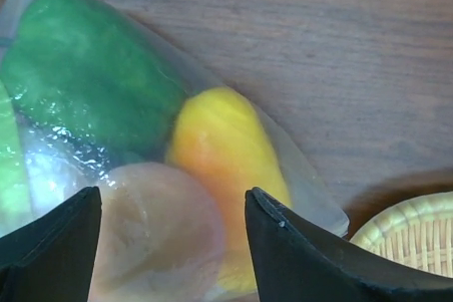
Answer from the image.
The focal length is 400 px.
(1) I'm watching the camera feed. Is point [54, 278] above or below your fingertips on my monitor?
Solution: below
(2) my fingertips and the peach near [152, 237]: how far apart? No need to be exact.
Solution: approx. 3 centimetres
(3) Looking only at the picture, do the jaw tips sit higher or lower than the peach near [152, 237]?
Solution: higher
